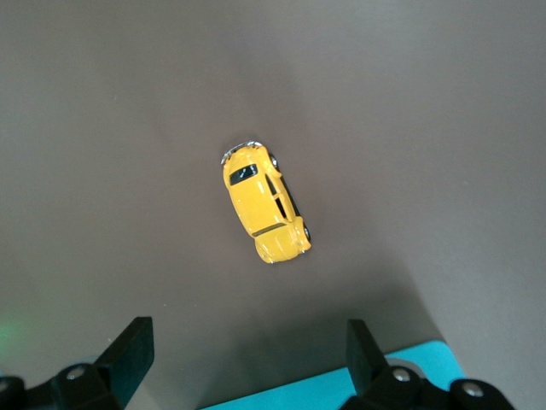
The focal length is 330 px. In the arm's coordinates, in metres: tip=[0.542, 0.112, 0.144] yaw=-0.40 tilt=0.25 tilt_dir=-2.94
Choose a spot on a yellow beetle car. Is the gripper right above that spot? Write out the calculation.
Yellow beetle car: at (264, 205)
Spot straight below the gripper: (288, 244)
Error right in the picture ≈ -0.018 m
Error up in the picture ≈ 0.033 m
Picture right, in the arm's axes = (cos(yaw), sin(yaw)) = (cos(-0.40), sin(-0.40)) = (0.921, -0.389)
Picture up, in the arm's axes = (-sin(yaw), cos(yaw)) = (0.389, 0.921)
Move = error right * picture right + error up * picture up = -0.018 * (0.921, -0.389) + 0.033 * (0.389, 0.921) = (-0.004, 0.037) m
Target = tip + move = (0.542, 0.112) + (-0.004, 0.037) = (0.538, 0.149) m
Distance to move = sqrt((-0.004)^2 + 0.037^2) = 0.037 m
Lined up (within 0.02 m)? 0.037 >= 0.02, so no
